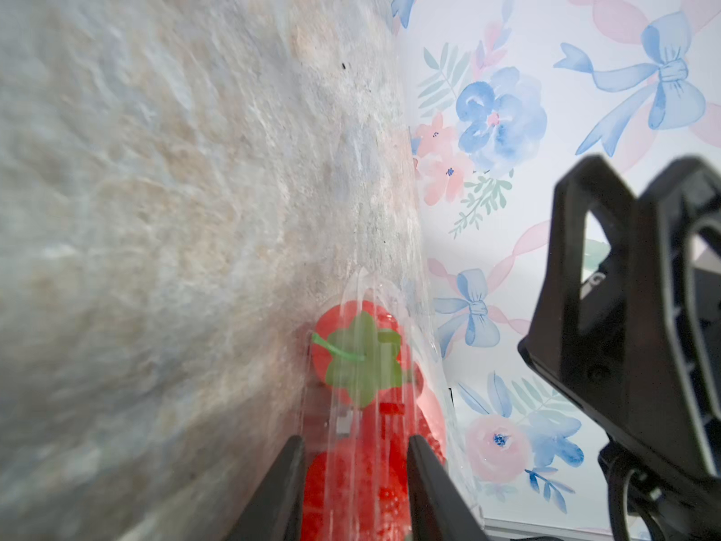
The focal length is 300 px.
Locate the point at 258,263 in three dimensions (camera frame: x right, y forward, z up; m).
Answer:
(-0.037, 0.108, 0.002)

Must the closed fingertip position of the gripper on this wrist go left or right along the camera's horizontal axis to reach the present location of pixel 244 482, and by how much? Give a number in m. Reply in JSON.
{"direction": "left", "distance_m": 0.034}

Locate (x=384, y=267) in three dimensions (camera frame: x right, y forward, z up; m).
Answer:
(0.020, 0.264, 0.002)

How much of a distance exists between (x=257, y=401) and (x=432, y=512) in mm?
61

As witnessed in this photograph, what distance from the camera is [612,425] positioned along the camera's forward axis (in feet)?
0.36

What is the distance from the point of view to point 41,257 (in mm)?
53

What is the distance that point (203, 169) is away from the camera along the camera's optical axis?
0.09 meters

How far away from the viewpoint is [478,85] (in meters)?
0.52

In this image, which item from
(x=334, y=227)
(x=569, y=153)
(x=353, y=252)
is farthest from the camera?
(x=569, y=153)

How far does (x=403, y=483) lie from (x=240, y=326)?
0.230ft

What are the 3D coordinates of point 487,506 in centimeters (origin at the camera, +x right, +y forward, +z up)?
(27.1, 64.0, -47.3)

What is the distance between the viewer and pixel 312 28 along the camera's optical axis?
179 mm

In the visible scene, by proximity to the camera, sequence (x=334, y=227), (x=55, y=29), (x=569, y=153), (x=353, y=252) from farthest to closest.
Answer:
1. (x=569, y=153)
2. (x=353, y=252)
3. (x=334, y=227)
4. (x=55, y=29)

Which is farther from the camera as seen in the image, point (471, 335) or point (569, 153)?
point (471, 335)

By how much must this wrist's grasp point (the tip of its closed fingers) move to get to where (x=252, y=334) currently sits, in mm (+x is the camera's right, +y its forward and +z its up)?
(-35, 6, 32)

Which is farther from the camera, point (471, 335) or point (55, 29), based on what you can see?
point (471, 335)

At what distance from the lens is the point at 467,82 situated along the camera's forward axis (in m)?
0.53

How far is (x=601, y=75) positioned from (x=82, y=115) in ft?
2.09

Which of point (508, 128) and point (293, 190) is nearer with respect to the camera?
point (293, 190)

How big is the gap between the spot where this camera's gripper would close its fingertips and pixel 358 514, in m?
0.02

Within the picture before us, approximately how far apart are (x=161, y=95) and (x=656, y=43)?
65.6 centimetres

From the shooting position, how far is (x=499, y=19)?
498 mm

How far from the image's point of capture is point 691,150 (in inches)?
17.72

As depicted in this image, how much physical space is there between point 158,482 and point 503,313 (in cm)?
59.0

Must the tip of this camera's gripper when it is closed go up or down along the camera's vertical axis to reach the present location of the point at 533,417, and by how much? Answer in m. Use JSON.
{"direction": "down", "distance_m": 0.213}

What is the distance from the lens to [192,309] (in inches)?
3.16

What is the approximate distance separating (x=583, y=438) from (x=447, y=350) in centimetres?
28.0
